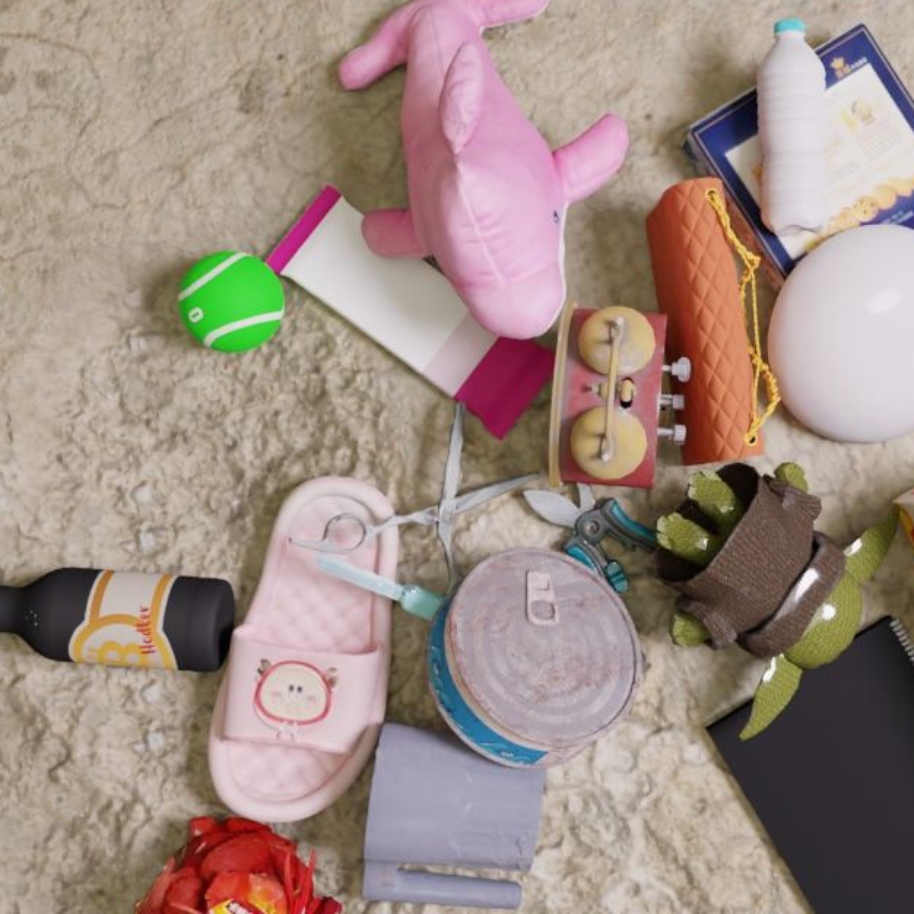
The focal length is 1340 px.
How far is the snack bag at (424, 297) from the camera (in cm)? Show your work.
Edge pixels: (294, 223), (532, 401)
Real span ≈ 19.8 cm
Span in the image = sqrt((532 - 294)^2 + (401 - 223)^2) = 297 px
Depth = focal length * real span / span in the image = 1340 * 19.8 / 297 = 89.3 cm
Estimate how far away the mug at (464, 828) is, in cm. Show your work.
Edge pixels: (450, 735), (452, 905)
Real span ≈ 10.8 cm
Span in the image = sqrt((452 - 450)^2 + (905 - 735)^2) = 170 px
Depth = focal length * real span / span in the image = 1340 * 10.8 / 170 = 85.1 cm
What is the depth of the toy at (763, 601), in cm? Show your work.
Edge pixels: (745, 464), (745, 739)
Real span ≈ 17.6 cm
Span in the image = 739 - 464 = 275 px
Depth = focal length * real span / span in the image = 1340 * 17.6 / 275 = 85.8 cm
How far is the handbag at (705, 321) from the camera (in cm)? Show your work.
Edge pixels: (694, 178), (739, 459)
Real span ≈ 18.4 cm
Span in the image = sqrt((739 - 694)^2 + (459 - 178)^2) = 285 px
Depth = focal length * real span / span in the image = 1340 * 18.4 / 285 = 86.5 cm
